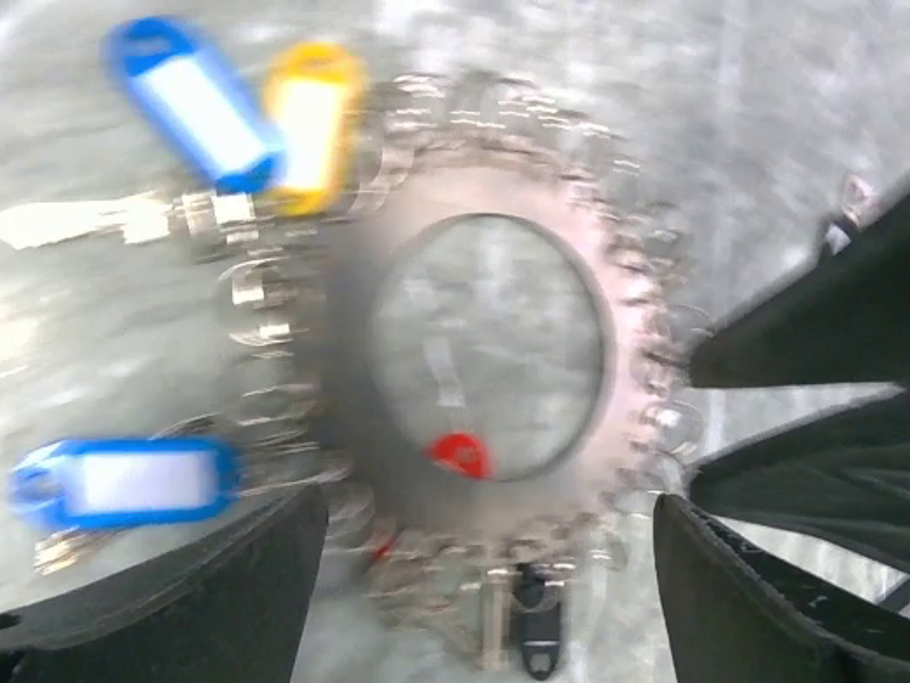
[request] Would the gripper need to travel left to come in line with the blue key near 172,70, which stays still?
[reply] yes
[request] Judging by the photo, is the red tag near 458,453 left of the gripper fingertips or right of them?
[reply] left
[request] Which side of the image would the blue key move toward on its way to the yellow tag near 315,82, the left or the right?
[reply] right
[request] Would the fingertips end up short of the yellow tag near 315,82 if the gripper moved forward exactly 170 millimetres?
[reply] no
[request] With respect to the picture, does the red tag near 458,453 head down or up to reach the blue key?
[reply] up
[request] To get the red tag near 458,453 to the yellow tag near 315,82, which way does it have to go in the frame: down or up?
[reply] up
